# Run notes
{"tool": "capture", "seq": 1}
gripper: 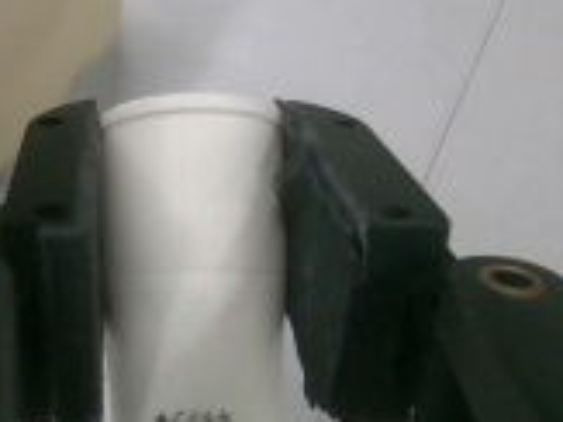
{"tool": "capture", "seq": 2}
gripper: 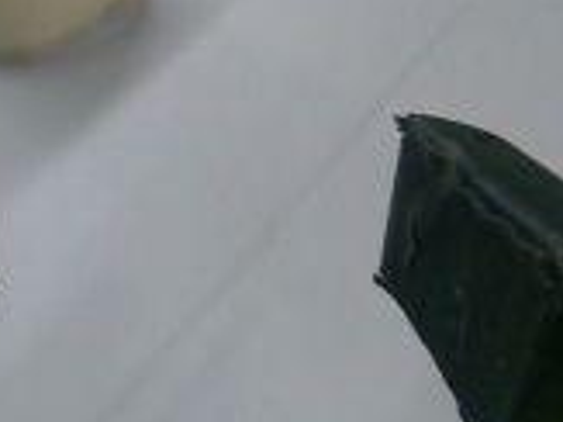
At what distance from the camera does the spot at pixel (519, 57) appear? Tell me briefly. 0.297 metres from the camera.
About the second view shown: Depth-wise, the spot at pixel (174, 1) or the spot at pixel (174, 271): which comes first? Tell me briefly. The spot at pixel (174, 271) is nearer the lens.
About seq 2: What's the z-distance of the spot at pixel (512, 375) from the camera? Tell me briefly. Depth: 0.091 metres.
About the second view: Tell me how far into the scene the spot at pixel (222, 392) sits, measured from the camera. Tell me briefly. The depth is 0.189 metres.
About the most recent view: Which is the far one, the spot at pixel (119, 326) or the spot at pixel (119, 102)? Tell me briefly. That's the spot at pixel (119, 102).
